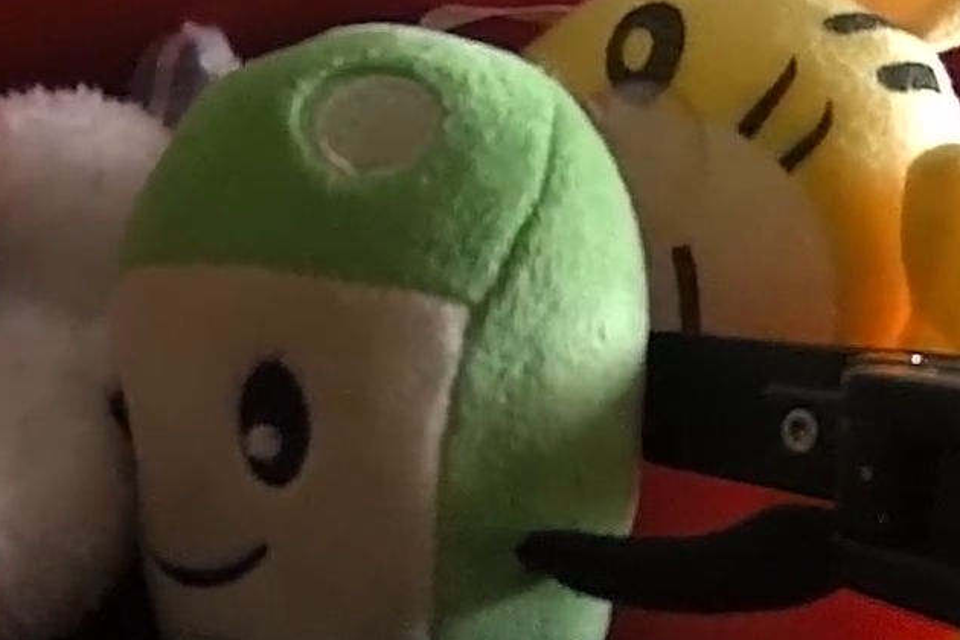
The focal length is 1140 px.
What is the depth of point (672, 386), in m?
0.14
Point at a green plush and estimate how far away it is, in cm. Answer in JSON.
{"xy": [378, 307], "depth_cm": 12.1}
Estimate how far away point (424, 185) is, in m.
0.12
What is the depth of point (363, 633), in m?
0.12
